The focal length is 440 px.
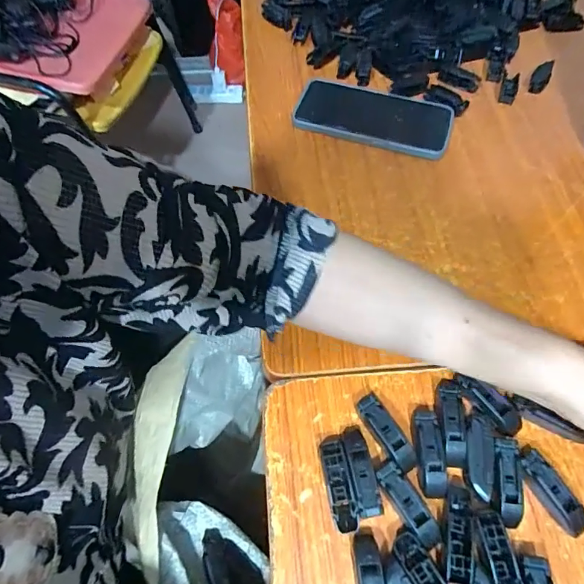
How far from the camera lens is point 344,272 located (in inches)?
10.81

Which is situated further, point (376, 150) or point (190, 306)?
point (376, 150)

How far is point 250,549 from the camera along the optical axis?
413 mm

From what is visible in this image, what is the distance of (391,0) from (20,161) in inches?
20.58

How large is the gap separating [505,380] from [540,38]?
1.629 ft

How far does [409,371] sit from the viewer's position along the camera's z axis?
1.122 feet

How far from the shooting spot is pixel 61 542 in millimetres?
252

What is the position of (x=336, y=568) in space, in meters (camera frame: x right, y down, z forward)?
(0.029, 0.176, 0.283)

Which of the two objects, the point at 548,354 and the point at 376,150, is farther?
the point at 376,150

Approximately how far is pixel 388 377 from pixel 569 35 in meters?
0.53

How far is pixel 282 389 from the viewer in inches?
13.16

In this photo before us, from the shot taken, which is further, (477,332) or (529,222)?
(529,222)

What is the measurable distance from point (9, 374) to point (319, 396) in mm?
200

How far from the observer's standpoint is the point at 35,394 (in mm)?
233

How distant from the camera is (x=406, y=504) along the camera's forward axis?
0.944 feet

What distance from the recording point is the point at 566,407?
0.27 meters

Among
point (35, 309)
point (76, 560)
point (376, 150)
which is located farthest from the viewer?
point (376, 150)

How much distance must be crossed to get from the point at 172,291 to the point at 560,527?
0.30 meters

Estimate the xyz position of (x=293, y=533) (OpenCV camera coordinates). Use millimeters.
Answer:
(1, 159, 292)

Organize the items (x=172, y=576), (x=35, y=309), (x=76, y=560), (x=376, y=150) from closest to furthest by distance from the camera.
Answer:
(x=35, y=309), (x=76, y=560), (x=172, y=576), (x=376, y=150)

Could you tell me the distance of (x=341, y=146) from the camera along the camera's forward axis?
1.500ft

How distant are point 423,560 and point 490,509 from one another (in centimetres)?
5.5

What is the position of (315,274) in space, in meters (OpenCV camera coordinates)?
(0.015, -0.011, 0.275)
